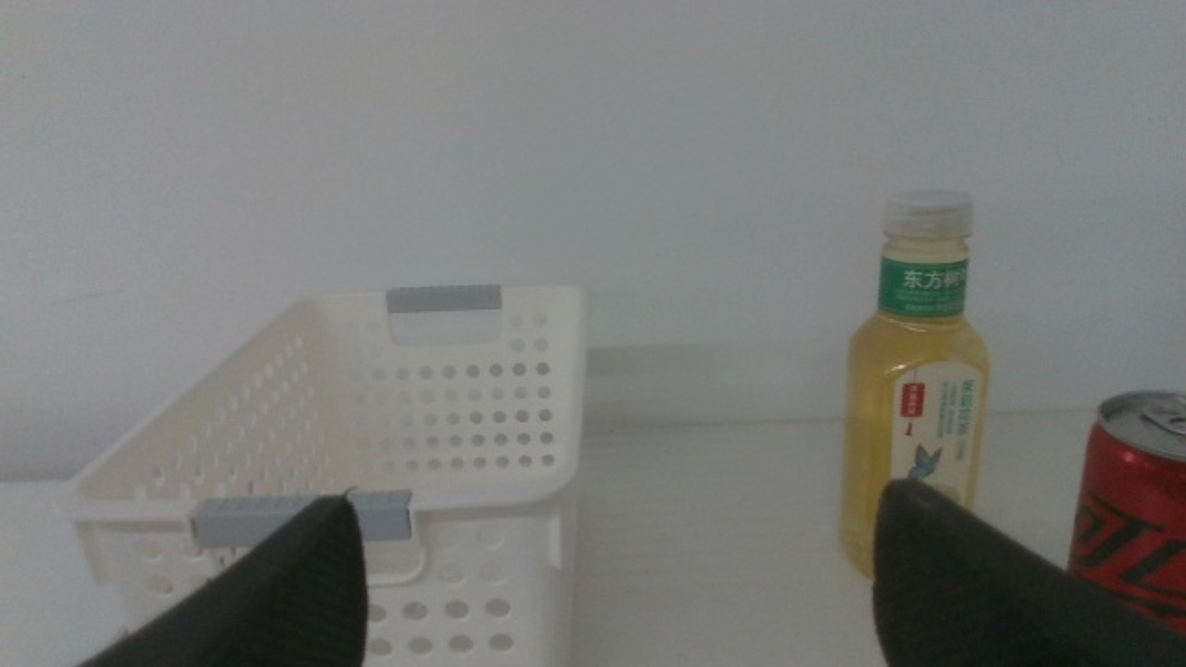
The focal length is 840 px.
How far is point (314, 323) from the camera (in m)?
0.515
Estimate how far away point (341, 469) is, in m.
0.546
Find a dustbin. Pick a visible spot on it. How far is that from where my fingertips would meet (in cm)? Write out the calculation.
Where the fingertips would meet: at (622, 551), depth ≈ 11.9 cm
Dustbin: at (353, 447), depth ≈ 54.7 cm
Forward = object depth − fingertip depth = 54.7 − 11.9 = 42.8 cm
Right of the fingertips ≈ -16.1 cm
Down from the fingertips ≈ 4.4 cm
Straight-line distance = √(forward² + right² + down²) = √(42.8² + (-16.1)² + 4.4²) = 45.9 cm
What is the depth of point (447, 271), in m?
0.610
